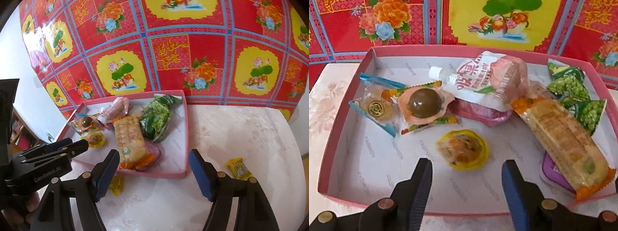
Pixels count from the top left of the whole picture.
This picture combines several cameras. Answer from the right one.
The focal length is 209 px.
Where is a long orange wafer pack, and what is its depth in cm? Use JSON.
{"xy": [566, 137], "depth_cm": 15.5}
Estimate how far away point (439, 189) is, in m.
0.162
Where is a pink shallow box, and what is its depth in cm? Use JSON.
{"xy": [338, 150], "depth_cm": 15.4}
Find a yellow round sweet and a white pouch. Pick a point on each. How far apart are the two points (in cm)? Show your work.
Yellow round sweet: at (463, 148), depth ≈ 15.8 cm
White pouch: at (484, 79), depth ≈ 20.0 cm
Gap across the image ≈ 6.2 cm
Depth gap = 20.0 - 15.8 = 4.2 cm
Straight-line distance = sqrt(gap across the image^2 + depth gap^2) = sqrt(6.2^2 + 4.2^2) = 7.5 cm
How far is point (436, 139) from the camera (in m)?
0.190
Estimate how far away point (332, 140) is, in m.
0.146
